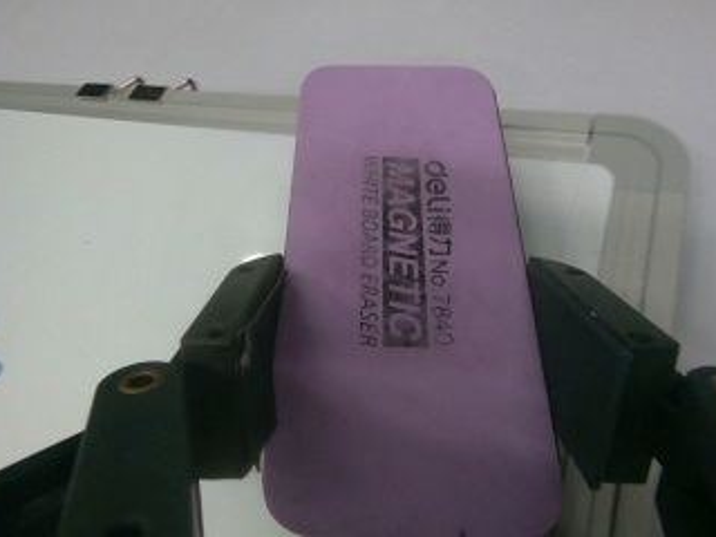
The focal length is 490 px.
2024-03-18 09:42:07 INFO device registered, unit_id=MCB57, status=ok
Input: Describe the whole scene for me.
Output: Two dark gripper jaws are on either side of a purple magnetic whiteboard eraser with dark printing on it. Behind it is a white board with a grey frame and a rounded corner, and two small dark clips are on the far edge. The background beyond the board is a plain pale surface.
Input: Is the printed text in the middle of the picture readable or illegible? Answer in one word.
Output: Readable
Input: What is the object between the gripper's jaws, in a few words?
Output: A purple whiteboard eraser
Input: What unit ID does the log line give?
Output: The unit ID in the log line is MCB57.
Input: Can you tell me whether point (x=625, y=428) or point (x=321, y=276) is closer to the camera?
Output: point (x=625, y=428)
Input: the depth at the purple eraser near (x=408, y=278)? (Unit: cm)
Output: 9.4
